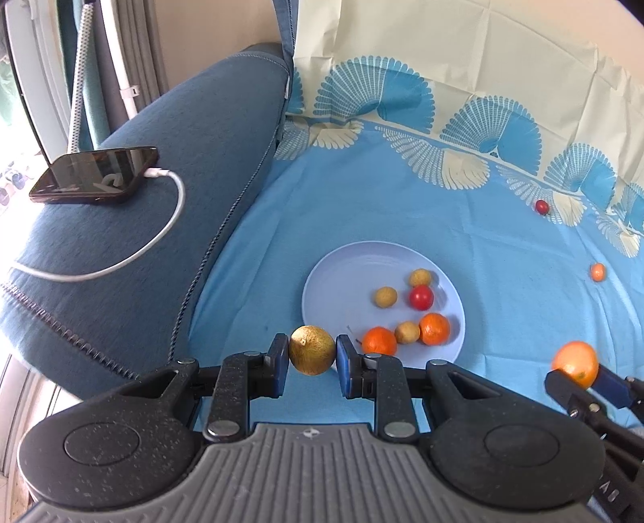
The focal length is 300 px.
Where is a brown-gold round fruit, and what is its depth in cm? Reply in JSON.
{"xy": [312, 349], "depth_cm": 12.9}
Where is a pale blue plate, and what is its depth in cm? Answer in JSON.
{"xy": [334, 282], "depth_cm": 36.6}
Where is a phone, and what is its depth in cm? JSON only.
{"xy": [95, 175], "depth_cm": 22.8}
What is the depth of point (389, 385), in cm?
8.1
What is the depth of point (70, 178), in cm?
22.5
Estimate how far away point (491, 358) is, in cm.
32.3
